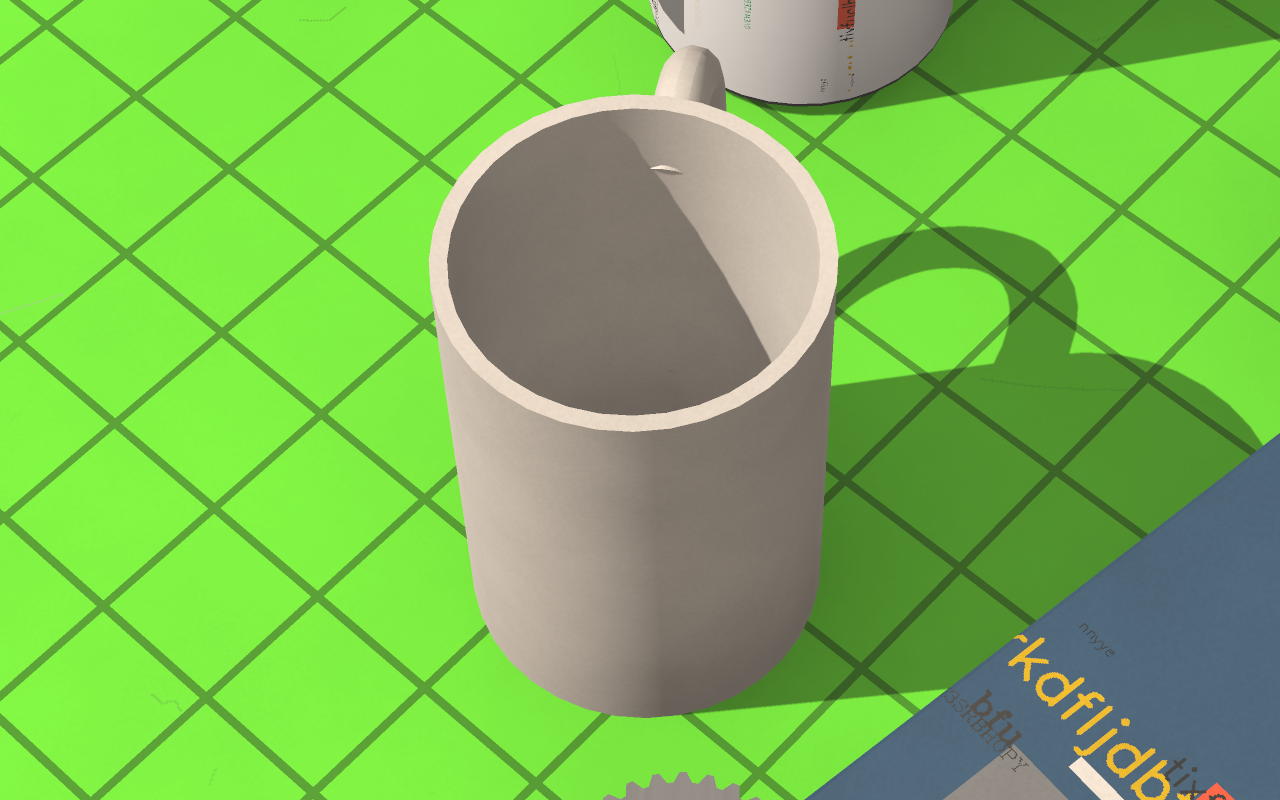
Report the depth value at the mug.
1) 27.3 cm
2) 55.8 cm
Answer: 2)
Does the mug measure less than 3 cm from side to side?
1) Yes
2) No
Answer: 2)
